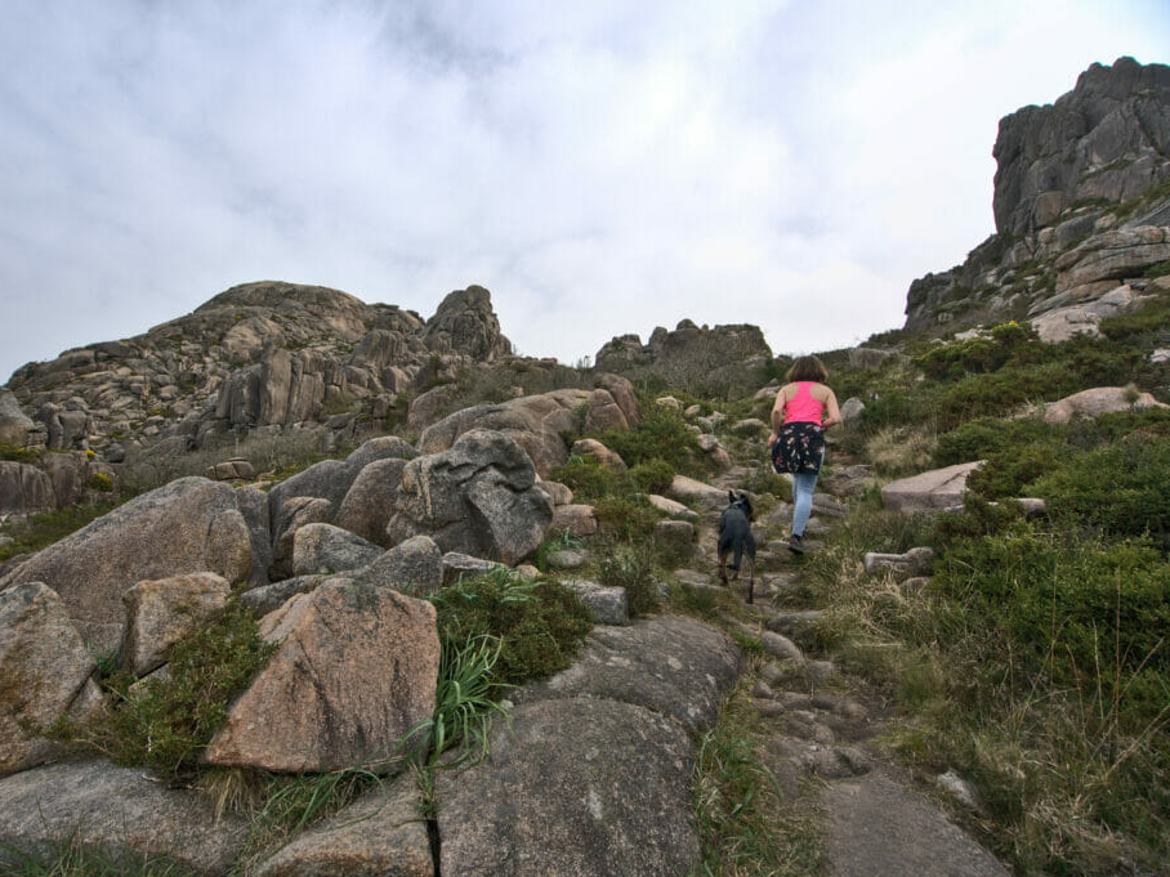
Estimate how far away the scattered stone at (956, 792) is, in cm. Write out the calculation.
Edge pixels: (937, 776), (980, 809)
Actual span: about 31.5 cm
Span in the image = sqrt((980 - 937)^2 + (809 - 776)^2) = 54 px
Focal length: about 530 px
Distance from the camera = focal length * actual span / span in the image = 530 * 31.5 / 54 = 309.2 cm
